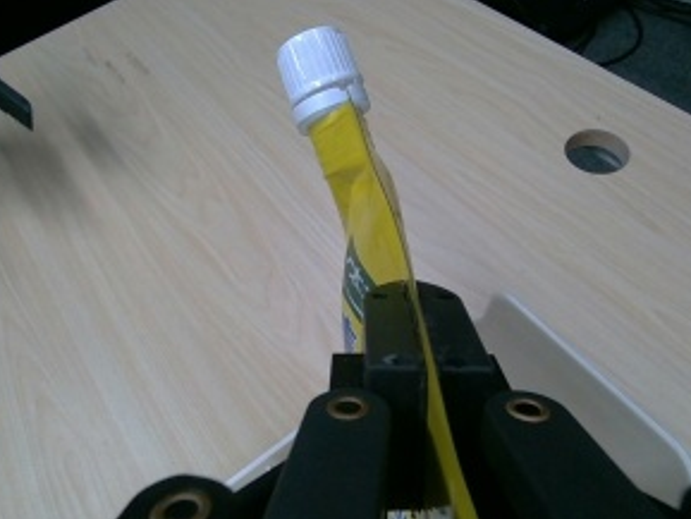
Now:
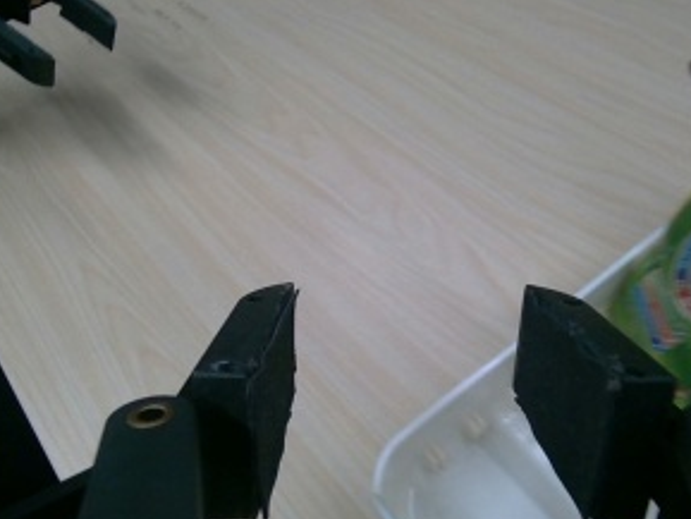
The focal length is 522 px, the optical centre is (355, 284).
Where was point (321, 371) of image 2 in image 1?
[176, 429]
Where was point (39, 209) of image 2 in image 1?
out of view
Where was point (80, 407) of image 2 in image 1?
out of view
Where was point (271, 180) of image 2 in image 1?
[171, 244]
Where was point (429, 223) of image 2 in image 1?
[293, 295]
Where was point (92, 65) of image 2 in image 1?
[41, 119]
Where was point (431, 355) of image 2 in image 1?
[267, 420]
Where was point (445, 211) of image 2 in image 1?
[310, 284]
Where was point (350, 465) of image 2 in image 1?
hidden
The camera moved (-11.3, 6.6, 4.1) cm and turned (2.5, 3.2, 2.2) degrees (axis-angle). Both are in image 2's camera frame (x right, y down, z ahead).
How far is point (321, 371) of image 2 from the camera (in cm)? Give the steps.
Match in image 1: (176, 429)
Lens distortion: small
Without the rotation = (176, 429) rotated by (-2.5, -3.2, -2.2) degrees = (146, 465)
Disparity in x = 146 - 321 = -175 px
Pixels from centre = 146 - 355 = -209 px
Depth = (focal length * move right - pixels from centre * move ahead) / disparity = (522 * (-11.3) - (-209) * 4.1) / (-175) = (-5898.6 - (-856.9)) / (-175) = -5041.7 / (-175) = 28.8 cm
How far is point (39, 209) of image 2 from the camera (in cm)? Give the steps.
Match in image 1: out of view, so can't triangulate
Depth by eye ~ 37.8 cm
